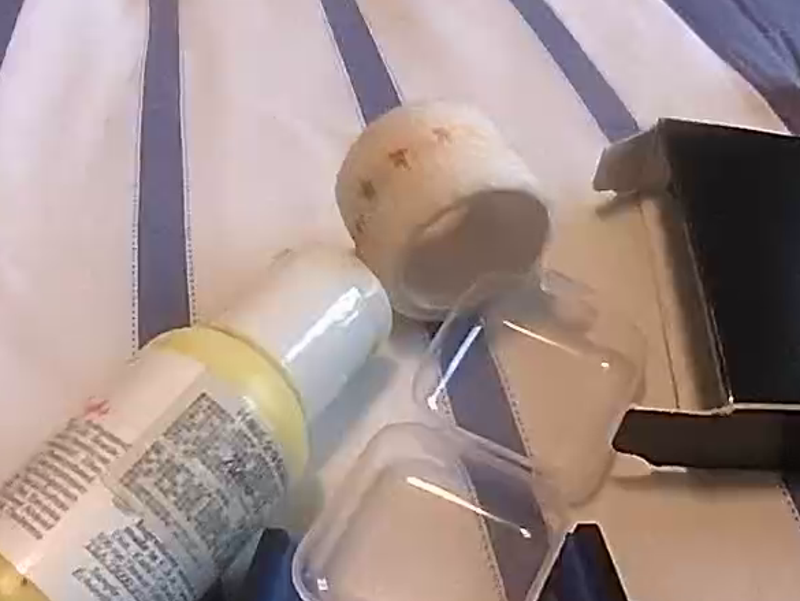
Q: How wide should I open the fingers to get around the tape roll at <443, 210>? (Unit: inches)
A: Something like 1.3 inches.
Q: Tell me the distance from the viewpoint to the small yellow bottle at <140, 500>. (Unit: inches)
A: About 3.9 inches.
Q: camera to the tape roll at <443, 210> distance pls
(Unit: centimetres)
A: Maybe 13.5 centimetres.
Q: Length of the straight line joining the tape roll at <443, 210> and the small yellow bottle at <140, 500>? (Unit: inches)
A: Best guess: 2.6 inches.
